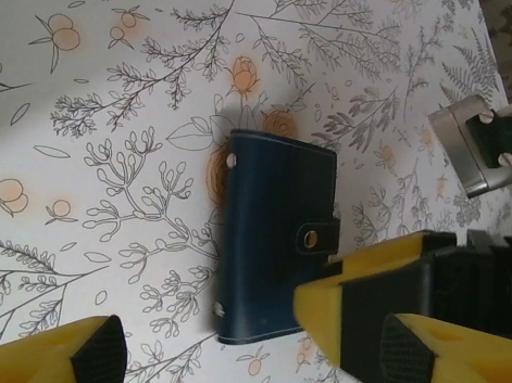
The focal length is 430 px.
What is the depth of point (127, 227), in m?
0.188
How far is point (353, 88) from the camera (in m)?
0.289
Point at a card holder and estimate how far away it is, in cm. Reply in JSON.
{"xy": [281, 227], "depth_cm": 22.1}
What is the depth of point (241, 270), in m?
0.206
